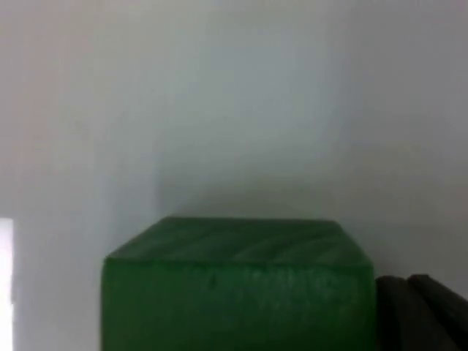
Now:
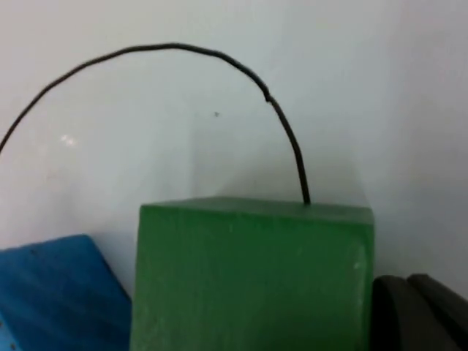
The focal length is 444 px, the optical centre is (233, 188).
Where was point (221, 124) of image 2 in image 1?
out of view
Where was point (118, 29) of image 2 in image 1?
out of view
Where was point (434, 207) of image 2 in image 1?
[69, 179]
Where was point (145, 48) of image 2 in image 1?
out of view
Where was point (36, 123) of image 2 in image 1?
out of view
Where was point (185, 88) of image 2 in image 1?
out of view
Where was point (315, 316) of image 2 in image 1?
out of view
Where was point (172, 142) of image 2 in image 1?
out of view
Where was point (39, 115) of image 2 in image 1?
out of view
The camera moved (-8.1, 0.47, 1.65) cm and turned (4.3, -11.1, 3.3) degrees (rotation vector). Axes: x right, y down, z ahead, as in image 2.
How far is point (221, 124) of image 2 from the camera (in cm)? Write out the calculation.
Same point in image 1: out of view, so can't triangulate
Depth ≈ 14.9 cm
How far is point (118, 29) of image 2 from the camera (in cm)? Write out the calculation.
Same point in image 1: out of view, so can't triangulate
Depth ≈ 16.1 cm
